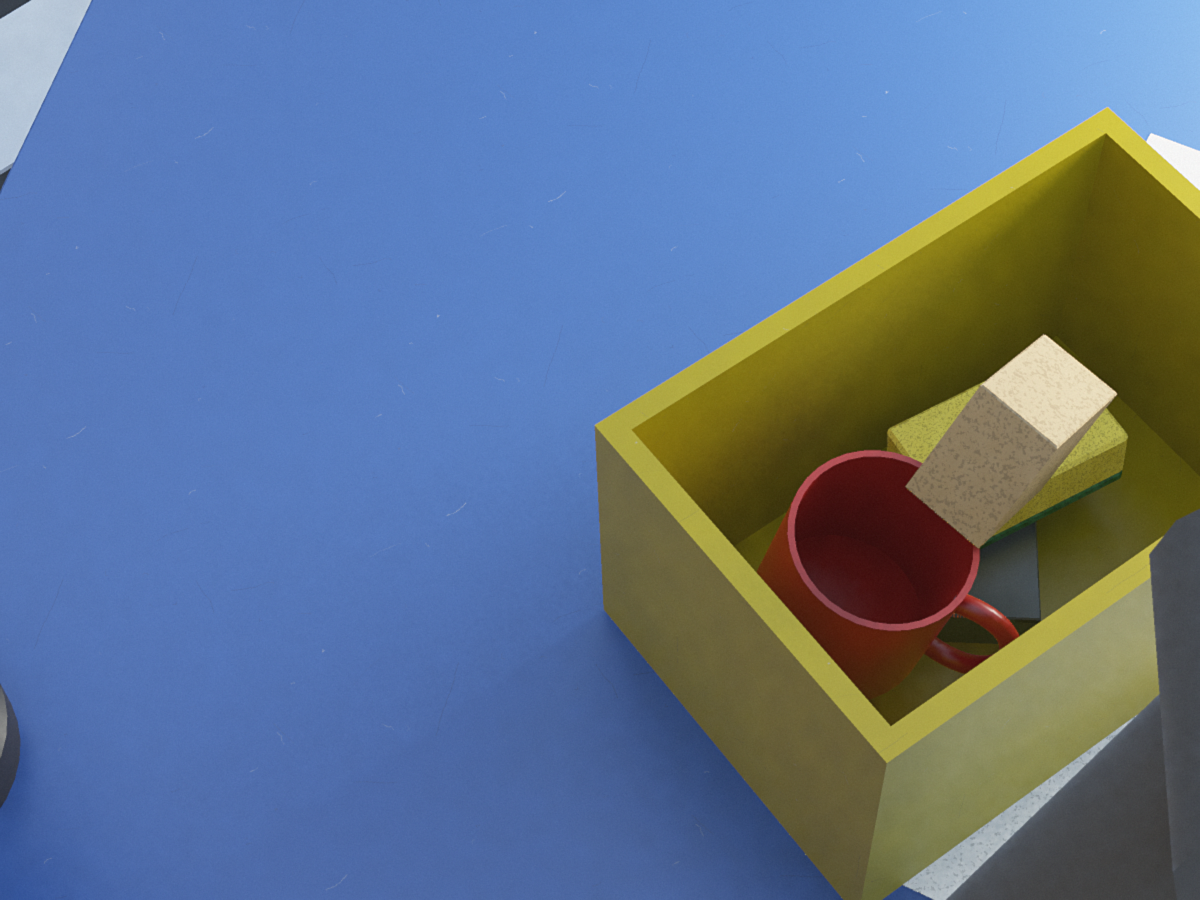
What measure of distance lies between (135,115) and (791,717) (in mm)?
575

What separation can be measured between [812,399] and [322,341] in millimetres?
291

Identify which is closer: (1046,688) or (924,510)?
(1046,688)

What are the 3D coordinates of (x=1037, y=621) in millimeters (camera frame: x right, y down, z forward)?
(210, 82, 1133)

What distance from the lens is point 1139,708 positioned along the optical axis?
1.131m

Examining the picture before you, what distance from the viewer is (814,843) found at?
42.60 inches

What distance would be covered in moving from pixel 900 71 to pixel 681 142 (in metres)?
0.136

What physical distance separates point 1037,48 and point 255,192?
45.6 centimetres

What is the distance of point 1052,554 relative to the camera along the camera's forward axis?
1.181 metres

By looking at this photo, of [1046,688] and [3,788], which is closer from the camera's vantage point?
[1046,688]

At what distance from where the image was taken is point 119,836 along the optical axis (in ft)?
3.663

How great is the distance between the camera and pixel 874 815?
0.989 m

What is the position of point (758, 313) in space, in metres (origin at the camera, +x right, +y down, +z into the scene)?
(0.085, -0.073, 1.268)

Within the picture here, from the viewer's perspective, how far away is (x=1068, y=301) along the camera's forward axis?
1222 millimetres

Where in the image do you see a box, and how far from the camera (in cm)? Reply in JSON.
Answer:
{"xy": [1010, 440], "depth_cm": 100.8}

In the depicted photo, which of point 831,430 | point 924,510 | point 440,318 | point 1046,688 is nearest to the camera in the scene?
point 1046,688

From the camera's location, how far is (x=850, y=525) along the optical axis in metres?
1.131

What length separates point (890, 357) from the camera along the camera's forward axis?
1.141 meters
